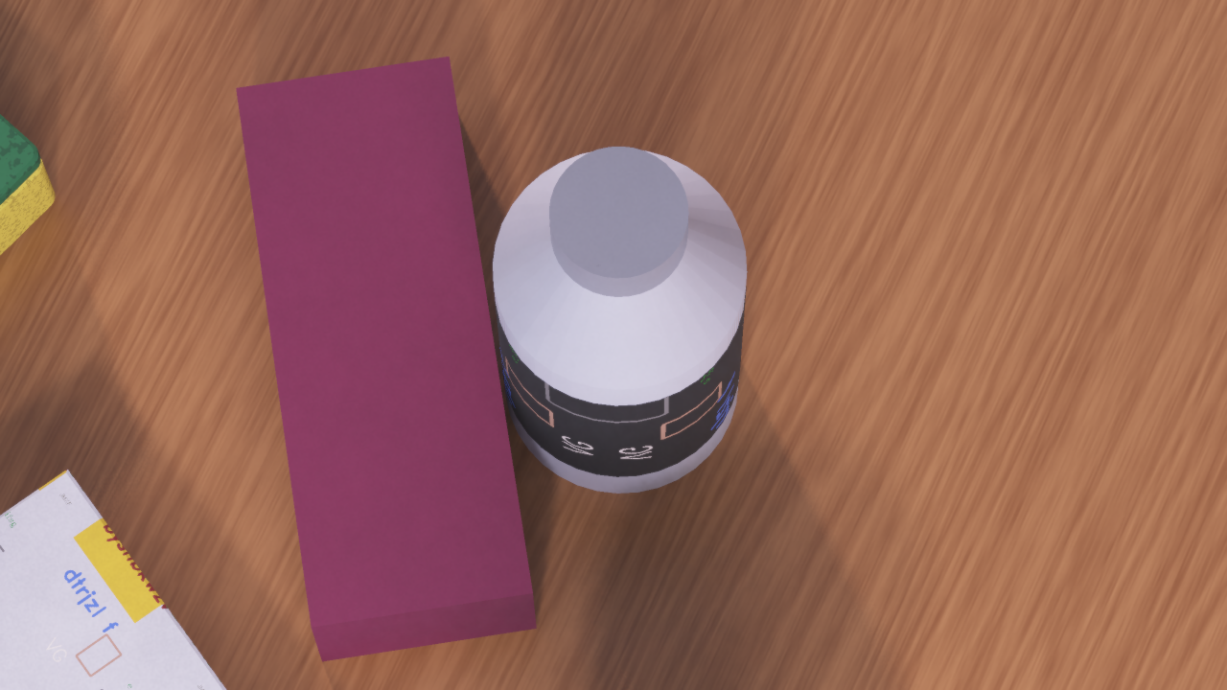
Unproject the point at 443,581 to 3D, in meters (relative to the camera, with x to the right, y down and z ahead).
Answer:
(-0.039, 0.055, 0.975)

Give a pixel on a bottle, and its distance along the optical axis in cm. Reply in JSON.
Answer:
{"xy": [620, 318], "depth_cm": 92.1}

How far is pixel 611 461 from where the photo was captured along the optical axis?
0.990 meters

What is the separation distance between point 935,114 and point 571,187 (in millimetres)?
165

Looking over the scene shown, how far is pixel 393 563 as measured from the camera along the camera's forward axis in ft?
3.203

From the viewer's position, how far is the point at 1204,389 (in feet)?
3.359

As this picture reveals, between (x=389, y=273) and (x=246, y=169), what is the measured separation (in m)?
0.064

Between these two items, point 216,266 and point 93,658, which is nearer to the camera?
point 93,658

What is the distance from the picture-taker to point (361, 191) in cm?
100.3

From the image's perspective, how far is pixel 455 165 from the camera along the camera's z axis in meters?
1.005

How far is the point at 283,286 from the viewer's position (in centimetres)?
99.7

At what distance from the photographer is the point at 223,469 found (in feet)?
3.344

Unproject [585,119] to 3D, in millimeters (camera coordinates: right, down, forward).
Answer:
(-7, -56, 1046)

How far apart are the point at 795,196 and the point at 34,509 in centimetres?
20.3

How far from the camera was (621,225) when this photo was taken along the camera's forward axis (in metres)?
0.906

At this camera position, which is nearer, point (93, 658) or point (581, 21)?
point (93, 658)

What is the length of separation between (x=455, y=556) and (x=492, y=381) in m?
0.043
